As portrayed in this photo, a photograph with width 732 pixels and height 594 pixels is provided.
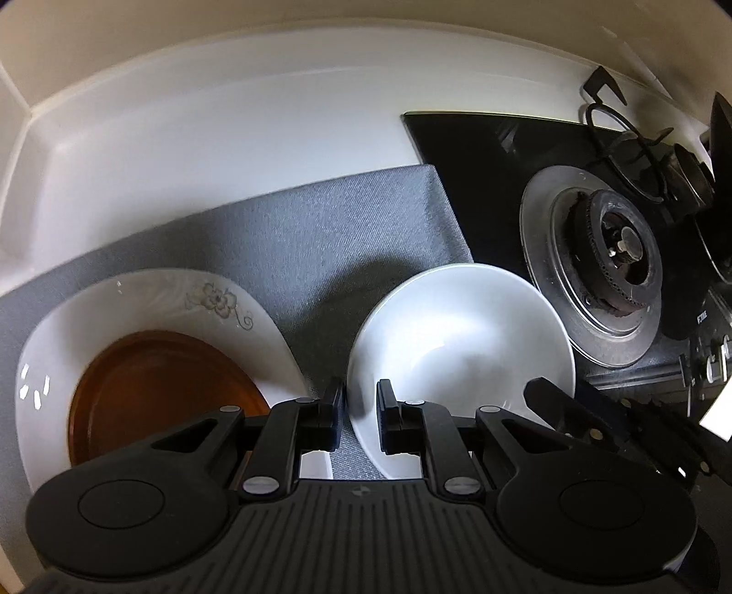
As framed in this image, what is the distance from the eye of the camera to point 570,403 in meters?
0.14

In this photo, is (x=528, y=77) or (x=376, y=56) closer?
(x=376, y=56)

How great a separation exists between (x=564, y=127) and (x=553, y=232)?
0.569 feet

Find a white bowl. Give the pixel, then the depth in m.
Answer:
(462, 337), 0.173 m

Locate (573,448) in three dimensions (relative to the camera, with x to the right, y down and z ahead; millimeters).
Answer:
(51, 35, 67)

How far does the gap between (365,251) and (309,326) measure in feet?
0.20

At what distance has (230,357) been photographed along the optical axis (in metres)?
0.17

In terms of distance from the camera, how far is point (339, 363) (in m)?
0.21

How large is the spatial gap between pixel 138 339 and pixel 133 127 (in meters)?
0.21

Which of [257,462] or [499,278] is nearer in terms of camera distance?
[257,462]

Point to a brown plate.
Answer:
(160, 393)

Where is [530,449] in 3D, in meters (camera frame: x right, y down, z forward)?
(0.045, 0.039, 0.079)

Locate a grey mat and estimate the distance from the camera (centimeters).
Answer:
(320, 238), 22.3 centimeters

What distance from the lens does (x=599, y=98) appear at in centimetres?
33.2

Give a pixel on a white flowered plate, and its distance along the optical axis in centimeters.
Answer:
(151, 297), 17.0 centimeters

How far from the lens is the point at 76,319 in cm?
15.5

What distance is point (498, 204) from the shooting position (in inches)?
10.35

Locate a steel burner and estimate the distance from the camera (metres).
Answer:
(608, 269), 0.223 metres

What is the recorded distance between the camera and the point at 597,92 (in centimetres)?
33.0

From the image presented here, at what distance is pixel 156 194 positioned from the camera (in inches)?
8.63

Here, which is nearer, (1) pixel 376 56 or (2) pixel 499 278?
(2) pixel 499 278

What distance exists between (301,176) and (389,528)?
238 millimetres
